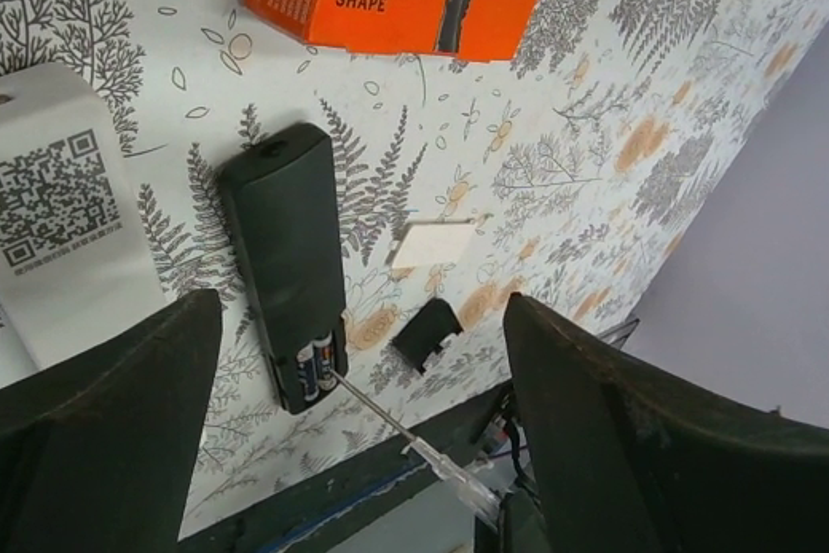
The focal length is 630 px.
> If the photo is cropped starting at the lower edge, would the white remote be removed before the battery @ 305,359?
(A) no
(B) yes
A
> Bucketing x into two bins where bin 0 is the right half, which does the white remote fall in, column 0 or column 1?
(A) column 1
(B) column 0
A
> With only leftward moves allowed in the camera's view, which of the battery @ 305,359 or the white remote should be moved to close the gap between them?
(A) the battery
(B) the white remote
A
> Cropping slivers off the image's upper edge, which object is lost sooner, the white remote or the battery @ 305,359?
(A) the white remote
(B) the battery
A
